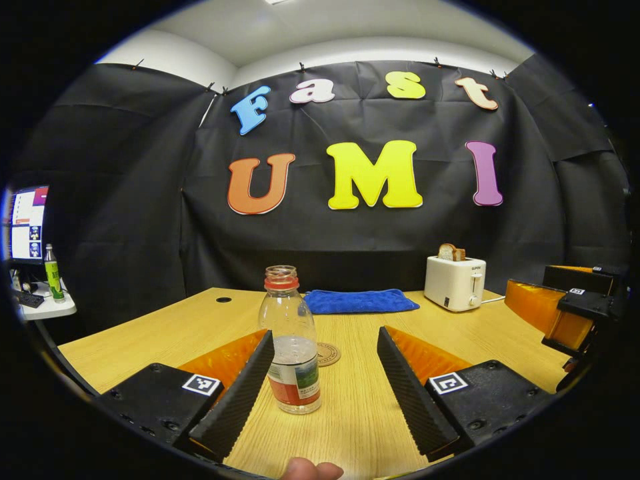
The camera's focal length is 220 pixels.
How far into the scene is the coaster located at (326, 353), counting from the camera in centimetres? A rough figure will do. It's about 33 cm away.
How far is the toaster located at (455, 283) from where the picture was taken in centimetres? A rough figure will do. Somewhere near 45 cm.
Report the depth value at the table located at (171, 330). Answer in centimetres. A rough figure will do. About 36 cm from the camera.
